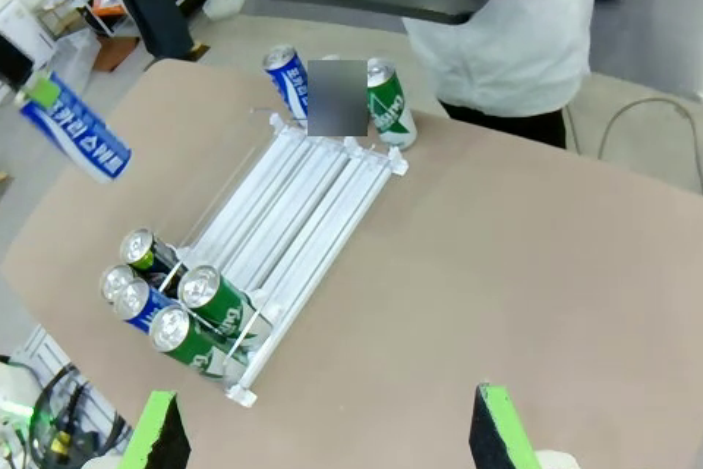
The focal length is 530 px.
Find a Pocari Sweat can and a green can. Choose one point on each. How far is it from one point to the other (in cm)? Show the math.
Pocari Sweat can: at (54, 109), depth ≈ 42.7 cm
Green can: at (204, 290), depth ≈ 54.2 cm
Difference across the image ≈ 20.8 cm
Depth difference = 54.2 - 42.7 = 11.5 cm
Straight-line distance = sqrt(difference across the image^2 + depth difference^2) = sqrt(20.8^2 + 11.5^2) = 23.8 cm
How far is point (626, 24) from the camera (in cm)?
188.2
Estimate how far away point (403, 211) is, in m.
0.681
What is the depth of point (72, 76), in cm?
290.5
